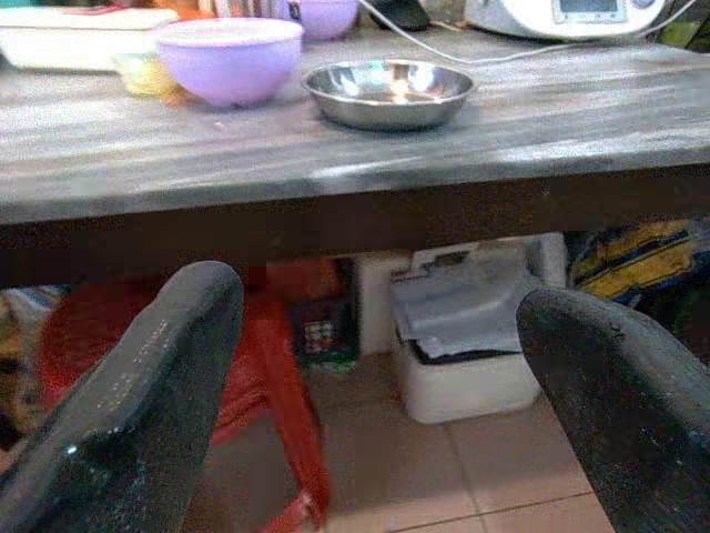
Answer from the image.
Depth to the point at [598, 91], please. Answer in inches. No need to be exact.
That's 18 inches.
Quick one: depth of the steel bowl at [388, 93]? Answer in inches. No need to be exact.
Roughly 17 inches.
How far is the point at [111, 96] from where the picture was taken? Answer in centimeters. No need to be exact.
I'd say 45 centimeters.
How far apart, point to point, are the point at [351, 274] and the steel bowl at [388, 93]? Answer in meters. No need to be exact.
The distance is about 0.65 meters.
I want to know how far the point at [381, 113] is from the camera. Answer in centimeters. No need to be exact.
Estimated at 35 centimeters.
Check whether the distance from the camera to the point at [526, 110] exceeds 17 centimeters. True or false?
True
